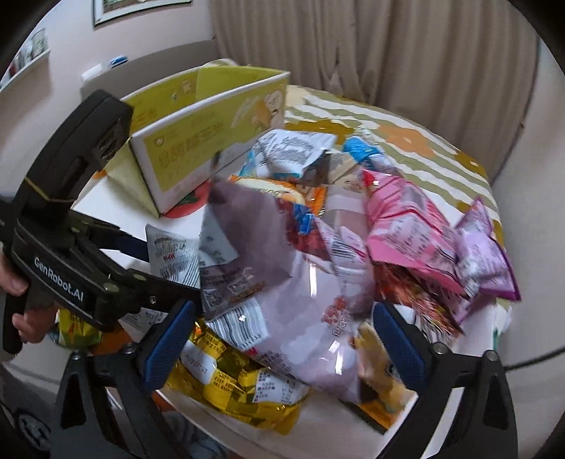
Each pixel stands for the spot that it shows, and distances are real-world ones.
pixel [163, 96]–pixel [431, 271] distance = 546 millimeters.
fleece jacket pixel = Not in the image.
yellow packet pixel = [239, 385]
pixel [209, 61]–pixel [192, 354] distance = 1780 millimeters.
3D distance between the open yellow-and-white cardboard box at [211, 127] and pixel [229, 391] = 275 millimeters.
